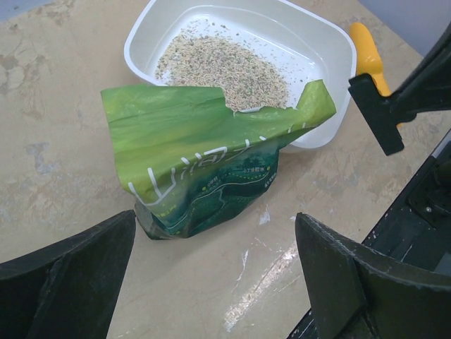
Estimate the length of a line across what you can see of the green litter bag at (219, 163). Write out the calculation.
Physical span ≈ 16.6 cm
Opposite edges: (218, 88), (221, 222)
Span in the image = sqrt((221 - 218)^2 + (222 - 88)^2) = 134 px
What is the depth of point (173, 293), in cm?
37.9
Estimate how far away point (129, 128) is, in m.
0.268
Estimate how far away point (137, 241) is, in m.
0.394
